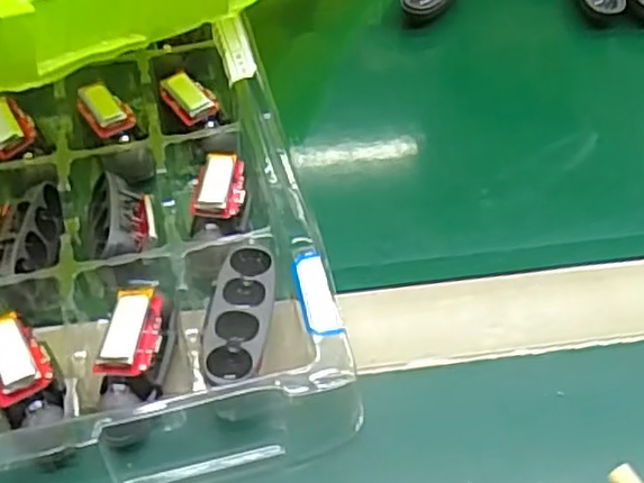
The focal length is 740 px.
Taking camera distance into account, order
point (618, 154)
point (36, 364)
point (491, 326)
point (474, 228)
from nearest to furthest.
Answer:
point (36, 364) < point (491, 326) < point (474, 228) < point (618, 154)

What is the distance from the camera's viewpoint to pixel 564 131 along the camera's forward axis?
1.339 feet

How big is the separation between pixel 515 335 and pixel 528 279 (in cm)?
3.0

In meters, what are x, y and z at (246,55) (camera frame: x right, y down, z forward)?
(-0.038, -0.094, 0.376)

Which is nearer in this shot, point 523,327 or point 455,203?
point 523,327

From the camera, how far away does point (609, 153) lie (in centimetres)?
39.6

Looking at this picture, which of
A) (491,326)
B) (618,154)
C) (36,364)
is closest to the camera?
(36,364)

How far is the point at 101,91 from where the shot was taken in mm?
376

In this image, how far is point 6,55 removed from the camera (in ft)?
0.808

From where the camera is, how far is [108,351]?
27.2 centimetres

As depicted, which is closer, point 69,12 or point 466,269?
point 69,12

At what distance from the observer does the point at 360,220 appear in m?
0.359

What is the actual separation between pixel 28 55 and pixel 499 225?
0.222 m

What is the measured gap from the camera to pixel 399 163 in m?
0.394

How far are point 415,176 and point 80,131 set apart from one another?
0.175m

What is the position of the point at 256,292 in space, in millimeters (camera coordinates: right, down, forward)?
(-26, 20, 295)

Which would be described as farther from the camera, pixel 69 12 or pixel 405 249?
pixel 405 249

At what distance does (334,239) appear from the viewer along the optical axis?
345mm

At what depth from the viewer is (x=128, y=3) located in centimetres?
30.0

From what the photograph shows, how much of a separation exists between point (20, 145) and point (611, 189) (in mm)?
295

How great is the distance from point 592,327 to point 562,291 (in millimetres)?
20

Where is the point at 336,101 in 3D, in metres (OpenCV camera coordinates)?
(0.009, -0.090, 0.476)

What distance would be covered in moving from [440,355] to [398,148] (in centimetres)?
13.2
